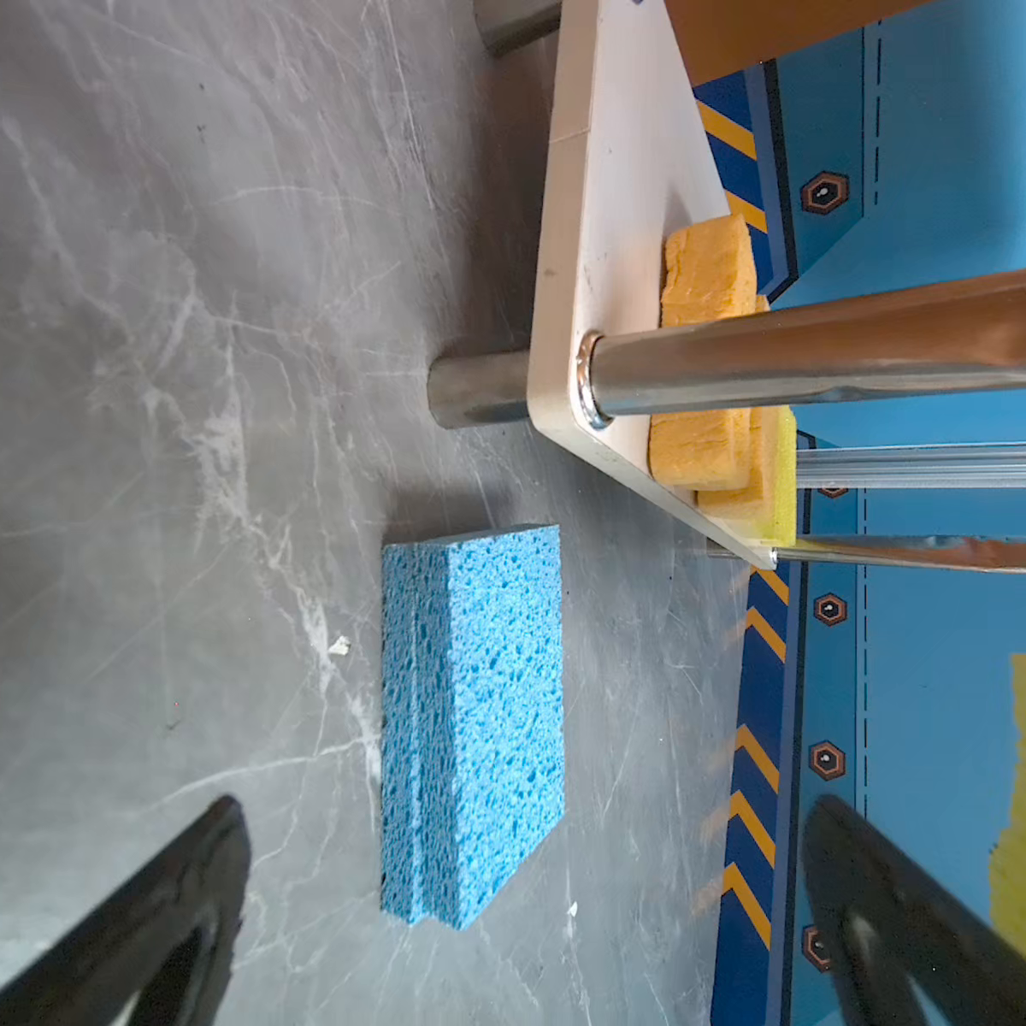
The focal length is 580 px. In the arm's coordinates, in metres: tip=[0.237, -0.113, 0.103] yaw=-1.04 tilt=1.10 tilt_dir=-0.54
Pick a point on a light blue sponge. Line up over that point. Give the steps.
Light blue sponge: pixel (473, 589)
Going straight down, the gripper lands at: (182, 721)
Gap right in the image: about 0.080 m
Gap up in the image: about 0.022 m
Image right, in the arm's axes = (cos(yaw), sin(yaw)) = (cos(-1.04), sin(-1.04)) = (0.506, -0.862)
Image up, in the arm's axes = (-sin(yaw), cos(yaw)) = (0.862, 0.506)
Move = gap right * image right + gap up * image up = 0.080 * (0.506, -0.862) + 0.022 * (0.862, 0.506) = (0.059, -0.058) m
Goal = tip + move = (0.237, -0.113) + (0.059, -0.058) = (0.296, -0.171) m
Distance to move = sqrt(0.059^2 + (-0.058)^2) = 0.083 m
Lined up before the move (within 0.02 m)? 0.083 >= 0.02, so no
